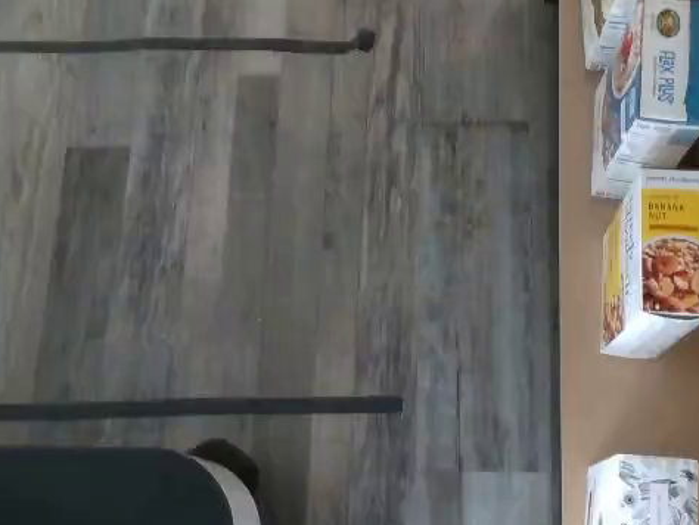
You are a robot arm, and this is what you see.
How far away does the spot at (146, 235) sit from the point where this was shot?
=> around 108.4 cm
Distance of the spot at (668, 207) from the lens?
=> around 67.9 cm
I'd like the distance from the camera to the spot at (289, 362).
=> around 102.2 cm
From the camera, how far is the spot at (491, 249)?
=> around 102.0 cm
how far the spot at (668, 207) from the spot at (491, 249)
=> around 35.2 cm
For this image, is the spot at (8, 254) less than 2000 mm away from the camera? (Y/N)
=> Y
